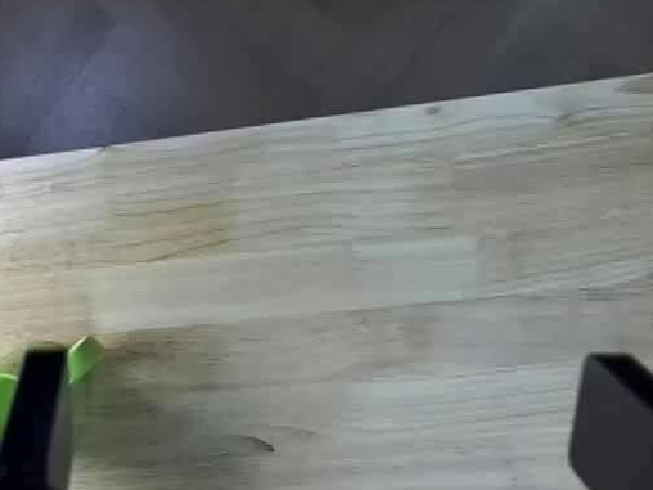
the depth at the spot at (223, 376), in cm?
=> Roughly 69.6 centimeters from the viewpoint.
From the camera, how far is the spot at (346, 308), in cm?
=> 69.0 centimeters, roughly.
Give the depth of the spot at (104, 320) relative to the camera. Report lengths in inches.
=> About 27.1 inches.
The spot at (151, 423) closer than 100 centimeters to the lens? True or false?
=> true
